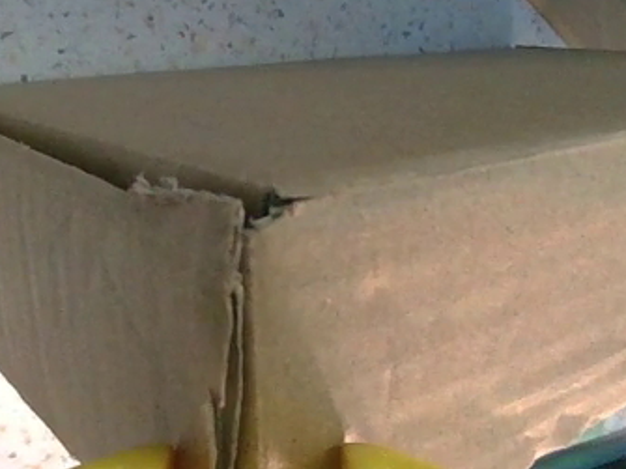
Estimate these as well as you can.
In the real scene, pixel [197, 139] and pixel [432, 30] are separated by 0.24 m, point to point.
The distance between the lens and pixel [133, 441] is 0.10 m.
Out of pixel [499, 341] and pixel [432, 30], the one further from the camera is pixel [432, 30].
